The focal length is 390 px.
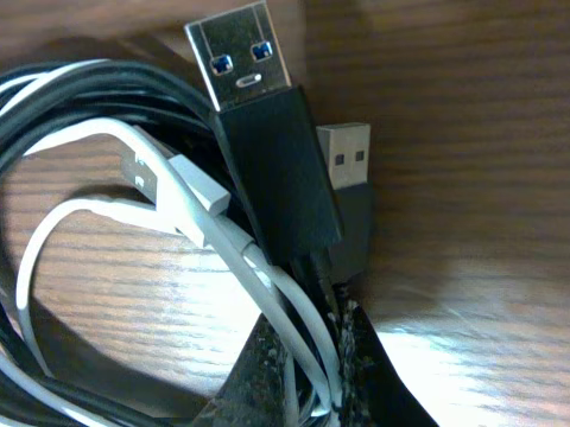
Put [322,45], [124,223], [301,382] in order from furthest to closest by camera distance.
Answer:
[124,223] → [322,45] → [301,382]

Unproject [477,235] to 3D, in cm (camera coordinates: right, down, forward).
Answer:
(4.4, 0.5, 8.5)

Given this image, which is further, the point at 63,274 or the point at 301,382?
the point at 63,274

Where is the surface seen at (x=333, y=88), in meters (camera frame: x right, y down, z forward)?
(0.011, -0.028, 0.084)

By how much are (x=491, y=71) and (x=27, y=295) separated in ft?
0.457

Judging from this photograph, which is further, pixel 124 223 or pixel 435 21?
pixel 124 223

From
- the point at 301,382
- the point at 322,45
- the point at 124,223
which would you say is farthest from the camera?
the point at 124,223

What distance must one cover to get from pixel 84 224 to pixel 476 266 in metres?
0.103

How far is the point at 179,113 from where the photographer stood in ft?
0.287

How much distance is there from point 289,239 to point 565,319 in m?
0.069

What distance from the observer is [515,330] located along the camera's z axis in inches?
3.50

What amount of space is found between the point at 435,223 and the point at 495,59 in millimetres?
36

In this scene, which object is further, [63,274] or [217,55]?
[63,274]

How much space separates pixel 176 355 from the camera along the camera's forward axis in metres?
0.115

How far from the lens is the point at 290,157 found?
2.68 inches

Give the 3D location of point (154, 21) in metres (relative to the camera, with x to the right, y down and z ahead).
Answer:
(-0.030, -0.044, 0.090)

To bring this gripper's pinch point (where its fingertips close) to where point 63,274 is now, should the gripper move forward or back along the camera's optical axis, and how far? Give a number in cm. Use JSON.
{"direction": "forward", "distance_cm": 2.2}

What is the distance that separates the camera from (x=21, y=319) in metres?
0.121

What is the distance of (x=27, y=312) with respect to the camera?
122 millimetres

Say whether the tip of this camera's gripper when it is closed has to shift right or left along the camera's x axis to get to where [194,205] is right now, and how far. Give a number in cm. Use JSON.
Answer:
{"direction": "left", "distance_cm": 2.3}

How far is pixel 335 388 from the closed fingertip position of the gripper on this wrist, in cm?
3.4

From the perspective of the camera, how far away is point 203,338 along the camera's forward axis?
11.1 centimetres

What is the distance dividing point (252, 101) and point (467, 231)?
5.6 centimetres

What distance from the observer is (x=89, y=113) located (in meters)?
0.091

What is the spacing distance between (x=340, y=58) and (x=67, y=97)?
0.063m

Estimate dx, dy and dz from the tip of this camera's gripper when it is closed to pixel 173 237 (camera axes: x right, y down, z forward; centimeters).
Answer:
(-3.4, -2.8, 0.9)

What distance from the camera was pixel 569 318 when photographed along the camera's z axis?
85 mm
